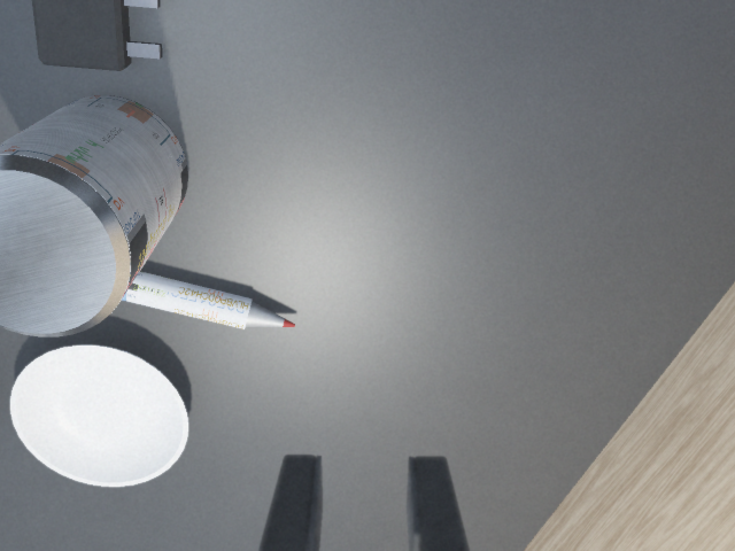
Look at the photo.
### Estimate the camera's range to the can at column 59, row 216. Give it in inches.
I'd say 9.7 in.

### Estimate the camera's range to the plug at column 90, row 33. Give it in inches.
I'd say 12.1 in.

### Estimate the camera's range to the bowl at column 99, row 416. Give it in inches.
I'd say 16.4 in.

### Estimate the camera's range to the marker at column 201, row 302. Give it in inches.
I'd say 14.5 in.

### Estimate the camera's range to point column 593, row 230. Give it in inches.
I'd say 14.6 in.

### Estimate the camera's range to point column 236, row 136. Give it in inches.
I'd say 13.6 in.

